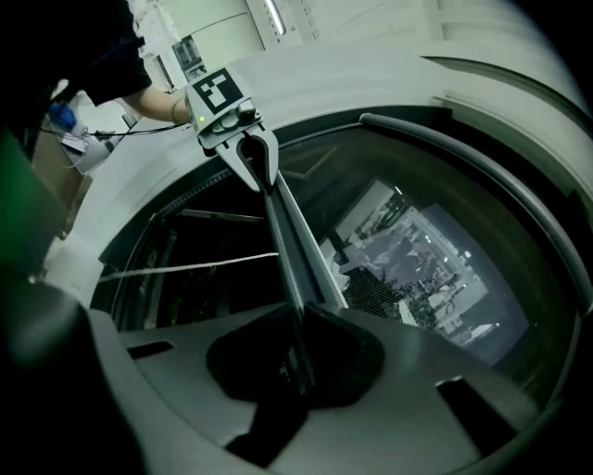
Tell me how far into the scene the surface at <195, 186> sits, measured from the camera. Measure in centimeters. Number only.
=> 37.0
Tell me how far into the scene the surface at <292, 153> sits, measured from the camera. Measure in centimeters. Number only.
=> 32.2
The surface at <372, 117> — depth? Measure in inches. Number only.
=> 12.5
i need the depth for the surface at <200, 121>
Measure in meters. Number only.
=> 0.131
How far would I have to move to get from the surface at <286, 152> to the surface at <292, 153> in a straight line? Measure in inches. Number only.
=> 0.8
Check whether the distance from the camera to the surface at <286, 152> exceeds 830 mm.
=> No
